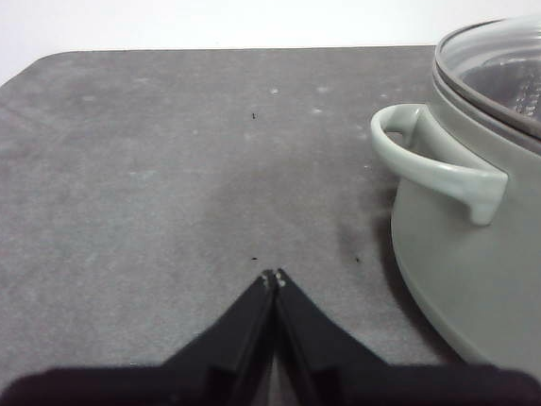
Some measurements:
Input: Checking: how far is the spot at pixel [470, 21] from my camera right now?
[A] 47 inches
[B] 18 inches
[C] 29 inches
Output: C
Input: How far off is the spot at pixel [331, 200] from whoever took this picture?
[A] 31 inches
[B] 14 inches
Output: B
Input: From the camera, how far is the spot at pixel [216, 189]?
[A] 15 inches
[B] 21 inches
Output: A
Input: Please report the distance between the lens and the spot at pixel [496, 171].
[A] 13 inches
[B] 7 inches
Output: B
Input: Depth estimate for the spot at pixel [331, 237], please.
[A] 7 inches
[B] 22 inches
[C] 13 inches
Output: C
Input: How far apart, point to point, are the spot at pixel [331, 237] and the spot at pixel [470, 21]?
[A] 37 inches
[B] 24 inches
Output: B
